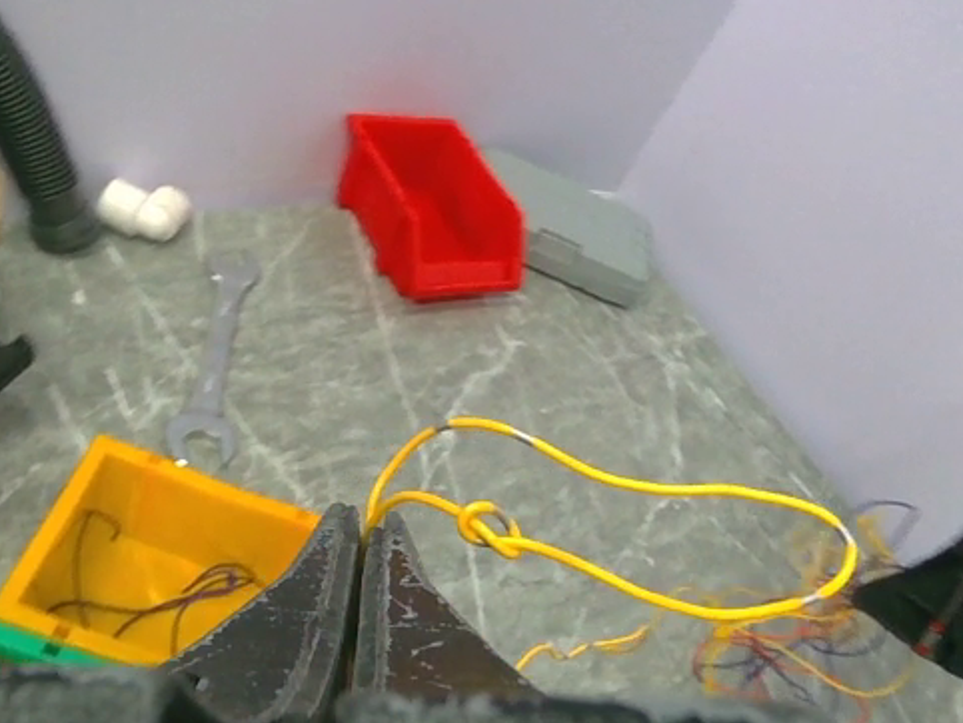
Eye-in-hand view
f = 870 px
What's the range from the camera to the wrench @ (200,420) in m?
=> 0.600 m
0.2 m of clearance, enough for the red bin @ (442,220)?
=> yes
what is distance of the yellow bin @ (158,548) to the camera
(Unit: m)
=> 0.530 m
